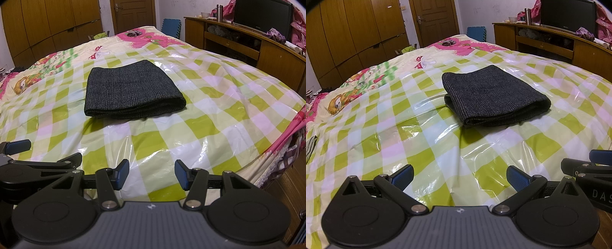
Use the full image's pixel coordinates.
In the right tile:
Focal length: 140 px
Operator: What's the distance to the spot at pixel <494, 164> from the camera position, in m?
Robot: 0.212 metres
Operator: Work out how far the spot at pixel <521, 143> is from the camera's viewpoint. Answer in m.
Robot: 0.221 metres
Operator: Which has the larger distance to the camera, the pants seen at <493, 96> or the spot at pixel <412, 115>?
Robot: the spot at pixel <412, 115>
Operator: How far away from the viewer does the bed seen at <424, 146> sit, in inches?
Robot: 11.1 inches
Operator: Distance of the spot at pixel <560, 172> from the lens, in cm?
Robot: 17.5 centimetres
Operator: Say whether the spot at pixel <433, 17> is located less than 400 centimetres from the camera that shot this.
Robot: yes
